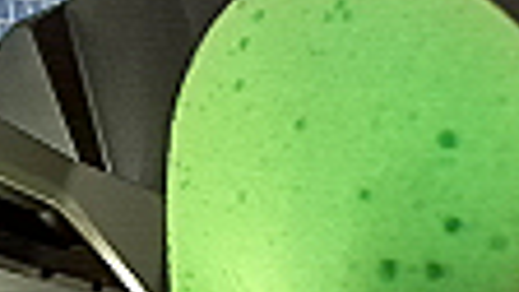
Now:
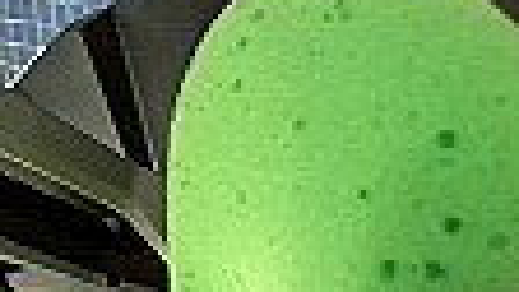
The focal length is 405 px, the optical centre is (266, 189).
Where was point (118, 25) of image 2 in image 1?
[71, 22]
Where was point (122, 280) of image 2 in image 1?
[56, 273]
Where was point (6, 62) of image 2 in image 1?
out of view
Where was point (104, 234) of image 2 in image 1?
[41, 229]
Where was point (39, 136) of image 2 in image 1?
out of view
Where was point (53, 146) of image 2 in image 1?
out of view
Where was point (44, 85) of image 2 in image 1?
out of view
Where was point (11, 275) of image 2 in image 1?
out of view
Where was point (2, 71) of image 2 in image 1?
out of view
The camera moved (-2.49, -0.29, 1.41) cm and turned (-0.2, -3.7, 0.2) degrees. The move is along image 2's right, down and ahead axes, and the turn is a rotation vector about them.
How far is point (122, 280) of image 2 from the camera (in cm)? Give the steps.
Same point in image 1: (56, 273)
Lens distortion: small
With the camera's turn undone = (56, 273) rotated by (0.2, 3.7, -0.2) degrees = (89, 270)
Parallax in x = 89 - 122 = -33 px
Pixels from centre = 89 - 266 = -177 px
Depth = (focal length * move right - pixels from centre * move ahead) / parallax = (405 * (-2.49) - (-177) * 1.41) / (-33) = (-1008.45 - (-249.57)) / (-33) = -758.88 / (-33) = 23.0 cm
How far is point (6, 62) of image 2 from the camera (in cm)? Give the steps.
Same point in image 1: out of view, so can't triangulate
Depth by eye ≈ 95.5 cm
